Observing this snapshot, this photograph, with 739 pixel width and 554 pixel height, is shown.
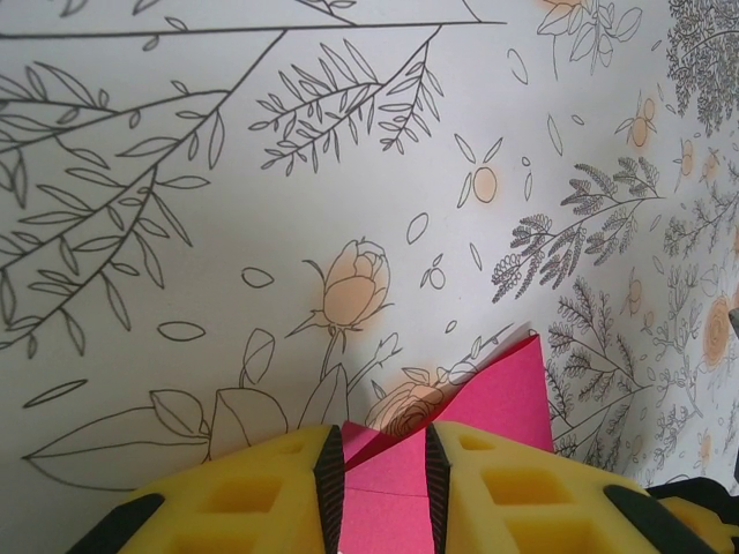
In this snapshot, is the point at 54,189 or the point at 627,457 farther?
the point at 627,457

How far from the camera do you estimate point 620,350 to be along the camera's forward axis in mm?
173

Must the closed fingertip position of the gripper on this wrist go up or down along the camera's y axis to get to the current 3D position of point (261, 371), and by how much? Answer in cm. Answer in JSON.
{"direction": "up", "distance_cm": 1.7}

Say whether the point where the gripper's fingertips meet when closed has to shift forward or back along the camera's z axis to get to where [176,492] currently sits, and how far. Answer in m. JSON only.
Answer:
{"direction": "back", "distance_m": 0.030}

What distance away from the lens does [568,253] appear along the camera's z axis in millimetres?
143

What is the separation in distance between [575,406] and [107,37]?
0.164m

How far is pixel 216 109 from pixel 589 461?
17.1cm

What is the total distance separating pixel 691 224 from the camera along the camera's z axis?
204 mm

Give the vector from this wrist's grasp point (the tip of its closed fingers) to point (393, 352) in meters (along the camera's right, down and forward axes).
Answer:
(0.003, -0.017, 0.009)

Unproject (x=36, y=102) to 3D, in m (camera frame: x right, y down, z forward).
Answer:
(-0.046, -0.024, 0.060)

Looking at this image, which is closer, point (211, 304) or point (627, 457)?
point (211, 304)

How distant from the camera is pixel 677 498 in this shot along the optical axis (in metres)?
0.141

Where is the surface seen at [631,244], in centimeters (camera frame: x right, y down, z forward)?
(9.7, -1.3, 16.9)

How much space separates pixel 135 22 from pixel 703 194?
0.239 m

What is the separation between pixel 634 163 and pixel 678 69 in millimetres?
51

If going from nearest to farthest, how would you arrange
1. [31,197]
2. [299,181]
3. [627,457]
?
[31,197]
[299,181]
[627,457]

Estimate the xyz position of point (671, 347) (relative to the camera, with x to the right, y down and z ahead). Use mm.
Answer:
(136, 32, 204)

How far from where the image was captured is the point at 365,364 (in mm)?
99

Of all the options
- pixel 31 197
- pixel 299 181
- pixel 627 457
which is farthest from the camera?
pixel 627 457

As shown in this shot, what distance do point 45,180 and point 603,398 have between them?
179 mm

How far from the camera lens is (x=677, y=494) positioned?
5.59 inches

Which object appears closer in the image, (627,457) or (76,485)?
(76,485)

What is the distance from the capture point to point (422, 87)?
100 millimetres

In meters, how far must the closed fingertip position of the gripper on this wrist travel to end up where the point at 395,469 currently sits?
0.017

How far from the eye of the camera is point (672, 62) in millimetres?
175

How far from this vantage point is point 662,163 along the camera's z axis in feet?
0.586

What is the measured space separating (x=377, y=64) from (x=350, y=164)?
0.022 m
